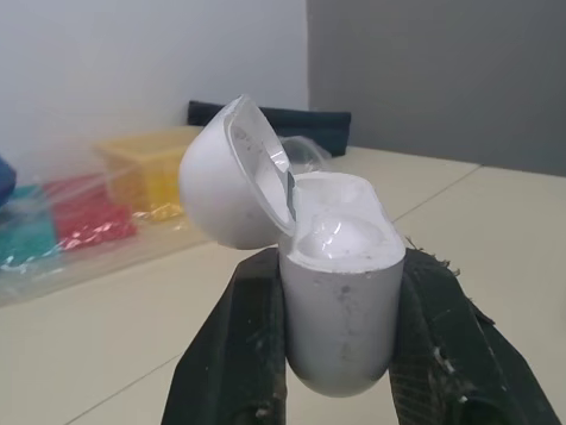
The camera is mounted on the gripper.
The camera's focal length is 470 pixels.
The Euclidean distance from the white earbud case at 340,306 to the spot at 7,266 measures 36.9cm.
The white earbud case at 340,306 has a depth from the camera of 7.0cm.
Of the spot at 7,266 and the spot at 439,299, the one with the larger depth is the spot at 7,266.
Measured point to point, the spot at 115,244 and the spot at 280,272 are 36.9cm apart.
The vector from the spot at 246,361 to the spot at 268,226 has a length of 2.2cm.
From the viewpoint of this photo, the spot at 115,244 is 41.7cm away.
